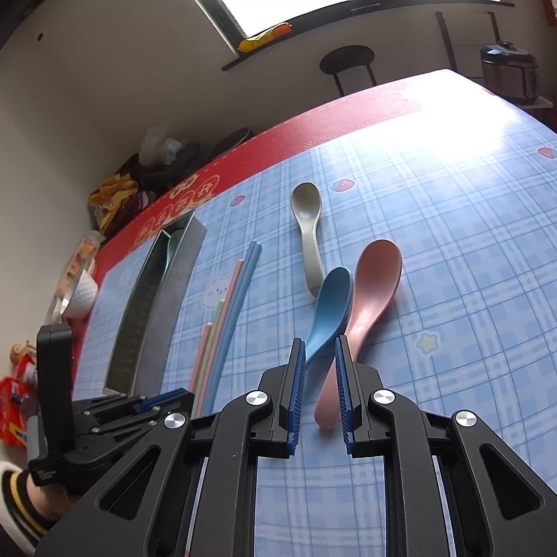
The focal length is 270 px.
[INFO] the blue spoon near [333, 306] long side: 0.065 m
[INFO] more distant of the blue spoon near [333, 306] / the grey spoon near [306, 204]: the grey spoon
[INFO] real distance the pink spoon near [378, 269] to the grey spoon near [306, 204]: 0.130 m
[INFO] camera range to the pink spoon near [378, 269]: 0.201 m
